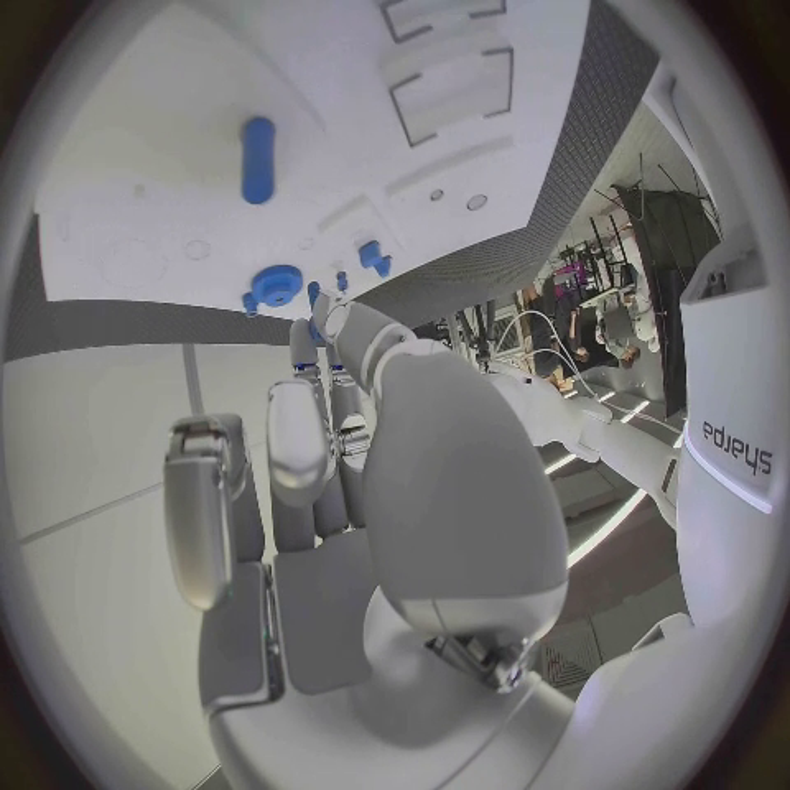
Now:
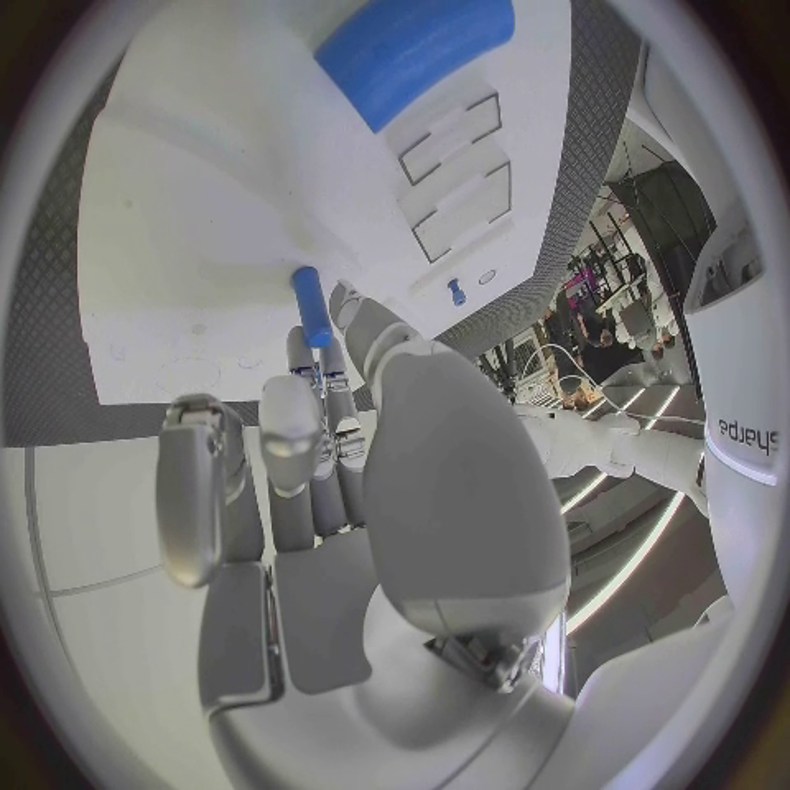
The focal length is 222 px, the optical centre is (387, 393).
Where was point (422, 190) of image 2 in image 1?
[407, 53]
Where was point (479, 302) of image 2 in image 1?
[465, 236]
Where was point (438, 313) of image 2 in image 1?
[418, 235]
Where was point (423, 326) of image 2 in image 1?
[400, 246]
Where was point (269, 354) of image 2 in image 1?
[220, 244]
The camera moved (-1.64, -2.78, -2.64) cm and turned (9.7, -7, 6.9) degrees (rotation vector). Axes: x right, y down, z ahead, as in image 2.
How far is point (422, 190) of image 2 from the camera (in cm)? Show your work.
Same point in image 1: (407, 53)
Lens distortion: too large to triangulate
Depth by eye ≈ 9.9 cm
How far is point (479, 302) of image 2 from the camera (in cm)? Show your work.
Same point in image 1: (465, 236)
Lens distortion: too large to triangulate
Depth by eye ≈ 28.5 cm
